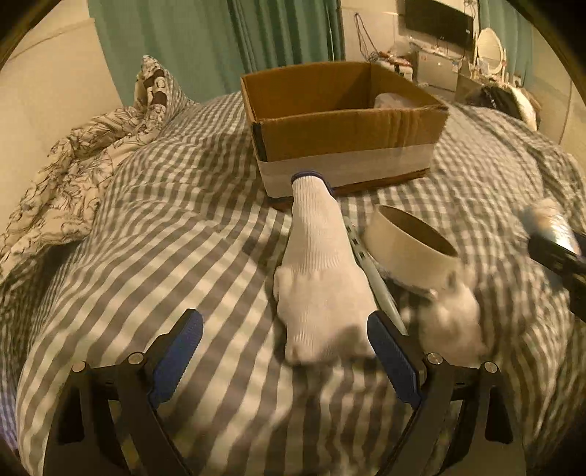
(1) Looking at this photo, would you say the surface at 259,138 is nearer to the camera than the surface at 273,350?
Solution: no
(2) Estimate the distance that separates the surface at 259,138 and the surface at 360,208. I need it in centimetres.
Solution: 13.3
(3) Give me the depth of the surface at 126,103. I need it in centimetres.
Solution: 50.4
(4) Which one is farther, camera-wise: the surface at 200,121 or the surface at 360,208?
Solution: surface at 200,121
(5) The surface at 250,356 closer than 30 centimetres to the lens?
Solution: yes
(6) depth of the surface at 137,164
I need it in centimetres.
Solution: 28.5
